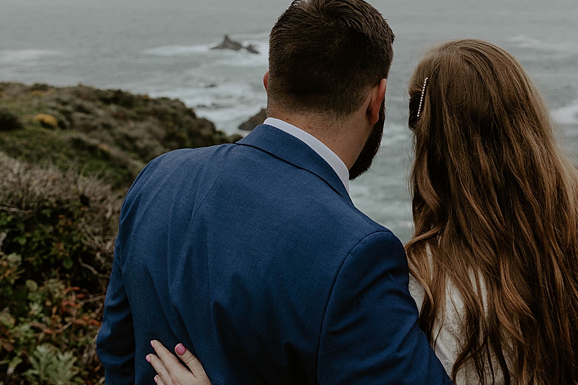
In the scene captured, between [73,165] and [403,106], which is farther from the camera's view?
[73,165]

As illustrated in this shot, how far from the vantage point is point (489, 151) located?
207 cm

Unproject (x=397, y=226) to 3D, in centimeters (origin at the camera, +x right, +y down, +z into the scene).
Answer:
(303, 91, 1904)

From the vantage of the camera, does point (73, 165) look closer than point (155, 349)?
No

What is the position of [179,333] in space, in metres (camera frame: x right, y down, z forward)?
(-0.31, 0.41, 2.10)

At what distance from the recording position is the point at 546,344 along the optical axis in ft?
6.55

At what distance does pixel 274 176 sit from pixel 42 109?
15.4 m

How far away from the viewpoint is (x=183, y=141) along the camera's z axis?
1889 cm

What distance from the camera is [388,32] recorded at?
2.10 m

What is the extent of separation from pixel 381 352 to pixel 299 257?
30 centimetres

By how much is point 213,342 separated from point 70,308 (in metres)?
4.89

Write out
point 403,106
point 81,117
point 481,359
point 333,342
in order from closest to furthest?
point 333,342 < point 481,359 < point 403,106 < point 81,117

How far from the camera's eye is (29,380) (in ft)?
18.4

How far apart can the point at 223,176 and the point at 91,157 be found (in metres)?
11.1

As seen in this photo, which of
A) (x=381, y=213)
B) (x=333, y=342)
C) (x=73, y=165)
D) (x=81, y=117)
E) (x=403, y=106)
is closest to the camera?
(x=333, y=342)

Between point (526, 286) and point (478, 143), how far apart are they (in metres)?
0.45

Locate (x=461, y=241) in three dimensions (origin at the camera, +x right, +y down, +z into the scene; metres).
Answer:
(0.53, 0.15, 2.08)

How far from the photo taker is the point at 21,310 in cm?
634

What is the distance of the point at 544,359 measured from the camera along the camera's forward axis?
1997 millimetres

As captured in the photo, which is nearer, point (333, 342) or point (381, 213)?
point (333, 342)

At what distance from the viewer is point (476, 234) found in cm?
204

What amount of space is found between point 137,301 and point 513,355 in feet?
3.77

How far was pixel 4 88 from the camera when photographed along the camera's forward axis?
2123 cm
